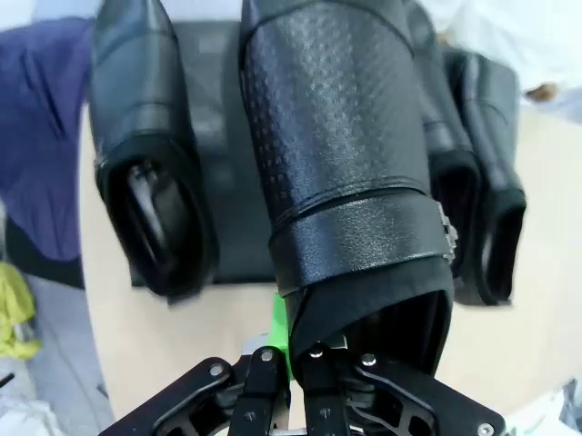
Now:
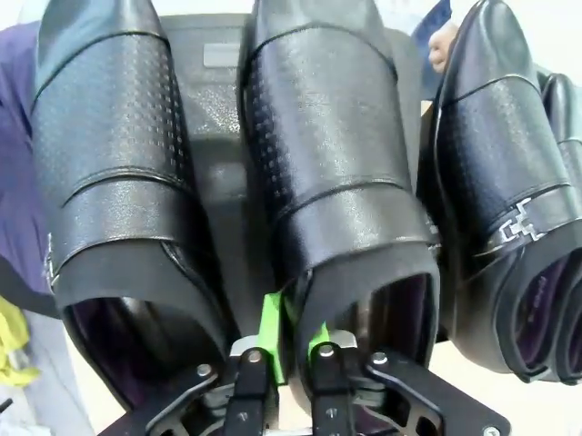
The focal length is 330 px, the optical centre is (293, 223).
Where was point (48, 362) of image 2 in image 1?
[52, 336]
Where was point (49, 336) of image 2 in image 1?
[54, 310]
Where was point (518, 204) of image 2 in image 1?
hidden
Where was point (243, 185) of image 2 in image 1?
[221, 129]
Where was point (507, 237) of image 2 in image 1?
hidden
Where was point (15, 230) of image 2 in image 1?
[32, 202]
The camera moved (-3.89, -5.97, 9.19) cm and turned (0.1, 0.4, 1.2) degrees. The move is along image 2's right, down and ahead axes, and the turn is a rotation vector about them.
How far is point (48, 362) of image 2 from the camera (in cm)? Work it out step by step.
Same point in image 1: (52, 336)
Lens distortion: too large to triangulate
Depth by eye: about 102.1 cm
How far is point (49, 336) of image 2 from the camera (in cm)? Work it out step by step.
Same point in image 1: (54, 310)
Lens distortion: too large to triangulate
Depth by eye: about 102.6 cm
